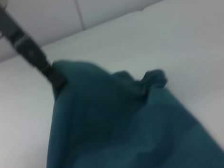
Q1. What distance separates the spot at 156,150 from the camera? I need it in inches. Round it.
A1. 14 inches.

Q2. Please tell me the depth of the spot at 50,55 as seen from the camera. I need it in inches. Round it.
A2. 27 inches.

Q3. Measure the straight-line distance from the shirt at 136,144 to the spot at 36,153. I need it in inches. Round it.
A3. 6 inches.

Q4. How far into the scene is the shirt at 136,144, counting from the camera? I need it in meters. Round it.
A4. 0.38 meters.

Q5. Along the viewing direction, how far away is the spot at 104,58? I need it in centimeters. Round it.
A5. 62 centimeters.

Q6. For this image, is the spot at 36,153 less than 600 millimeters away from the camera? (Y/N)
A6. Y.

